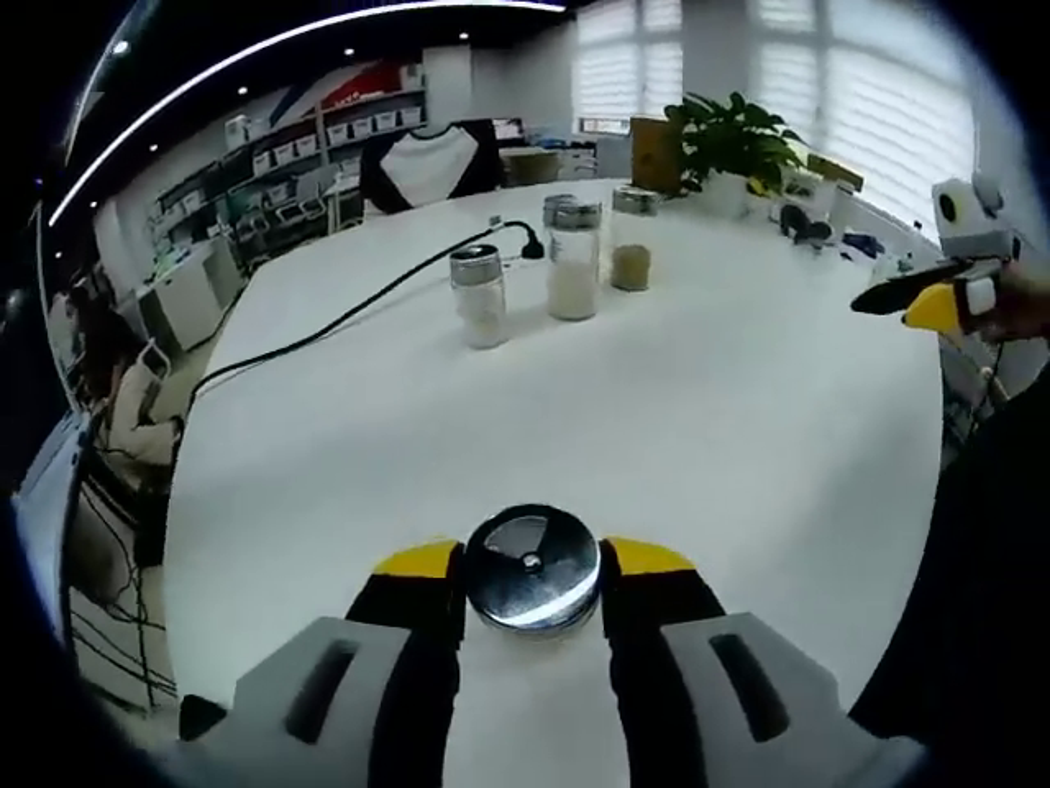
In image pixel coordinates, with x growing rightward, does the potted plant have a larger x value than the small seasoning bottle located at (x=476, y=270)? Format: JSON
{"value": "yes"}

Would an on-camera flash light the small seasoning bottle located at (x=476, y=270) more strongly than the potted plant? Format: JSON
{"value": "yes"}

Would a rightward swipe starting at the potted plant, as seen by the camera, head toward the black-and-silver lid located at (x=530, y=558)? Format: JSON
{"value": "no"}

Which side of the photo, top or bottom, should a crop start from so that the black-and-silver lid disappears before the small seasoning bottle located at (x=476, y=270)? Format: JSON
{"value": "bottom"}

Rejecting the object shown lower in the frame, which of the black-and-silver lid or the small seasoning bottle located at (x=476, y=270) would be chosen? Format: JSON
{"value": "the small seasoning bottle"}

